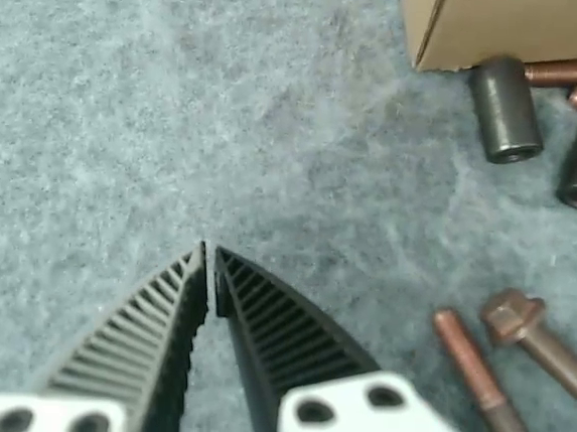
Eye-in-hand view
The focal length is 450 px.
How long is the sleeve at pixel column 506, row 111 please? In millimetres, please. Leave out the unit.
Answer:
36
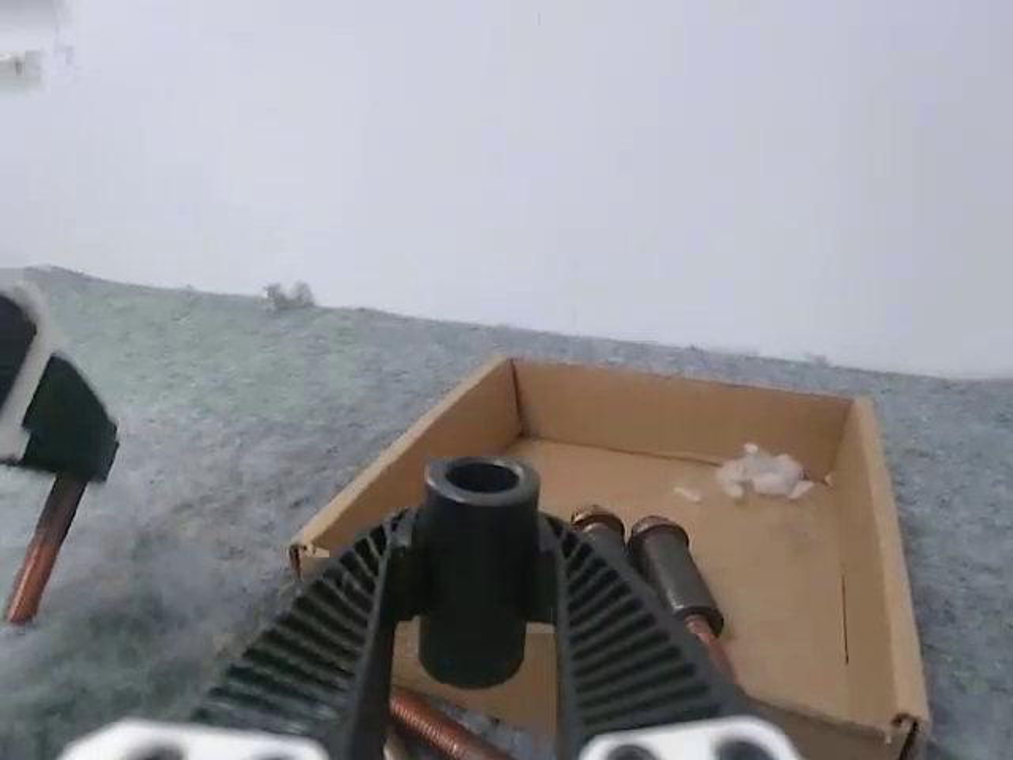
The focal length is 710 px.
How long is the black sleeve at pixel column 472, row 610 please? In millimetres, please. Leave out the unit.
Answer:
37
